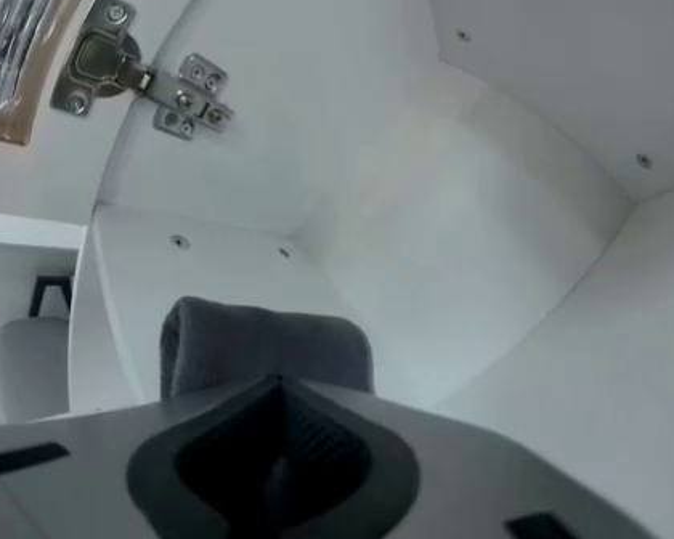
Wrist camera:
Tell me the distance from the viewpoint to the dark grey cloth at 267,347. Report lengths in inches. Digits only.
Answer: 4.2
what is distance of the door hinge at 130,81 to the camera
Report lengths in inches. Digits only.
Answer: 2.8
From the camera, how far is the spot at 434,215 (inches)? Digits only.
Answer: 10.0
What distance is the spot at 217,154 from the camera at (inches)? Digits only.
Answer: 5.7
